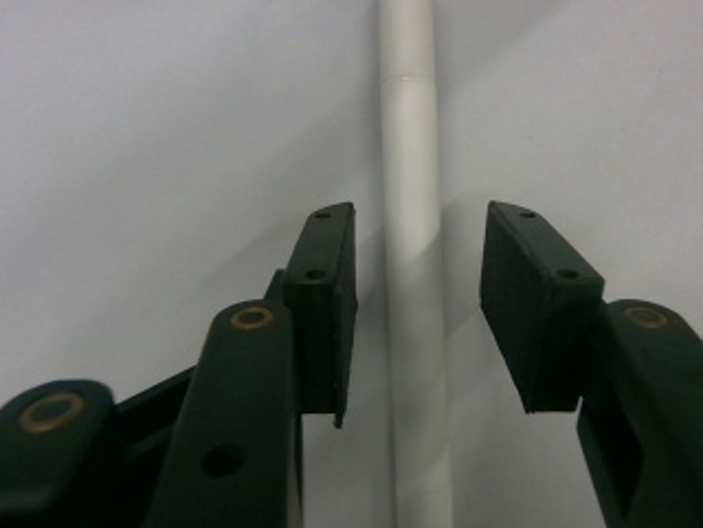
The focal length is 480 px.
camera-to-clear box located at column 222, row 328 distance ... Can't see any clear box
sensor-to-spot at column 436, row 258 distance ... 0.11 meters
